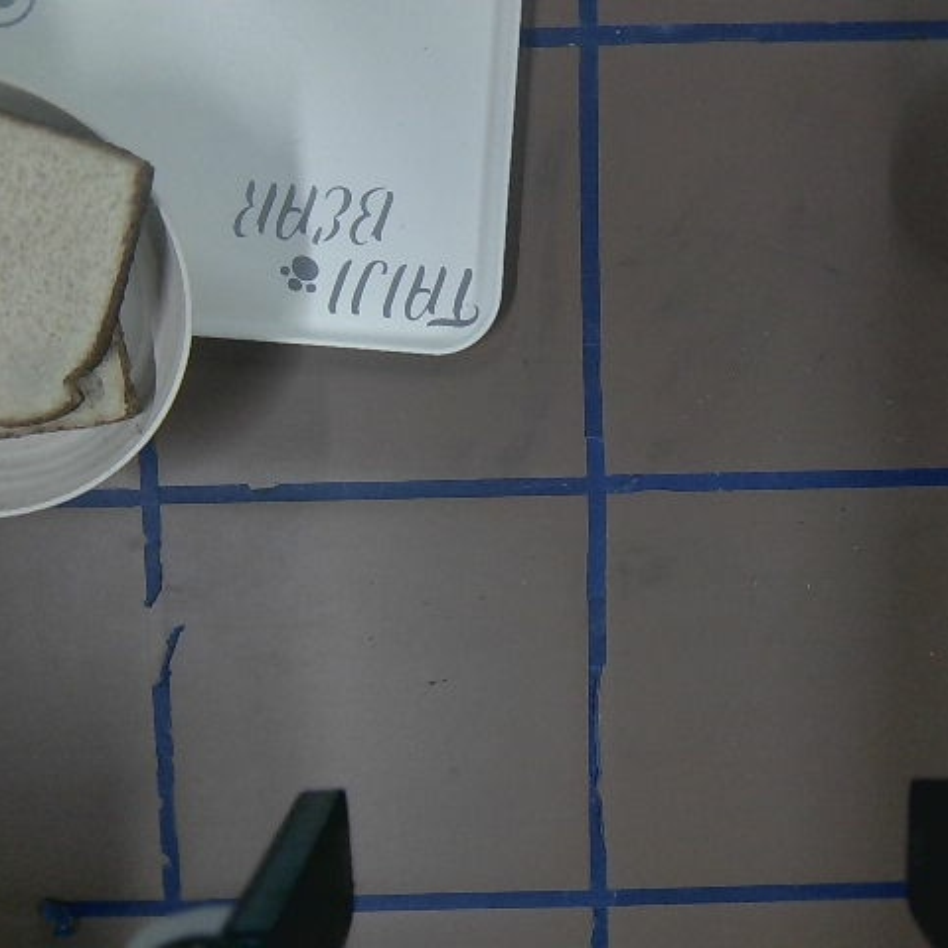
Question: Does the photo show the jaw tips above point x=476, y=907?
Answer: Yes.

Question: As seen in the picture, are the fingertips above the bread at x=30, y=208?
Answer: No.

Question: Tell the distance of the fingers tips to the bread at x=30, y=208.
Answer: Close to 36.7 centimetres.

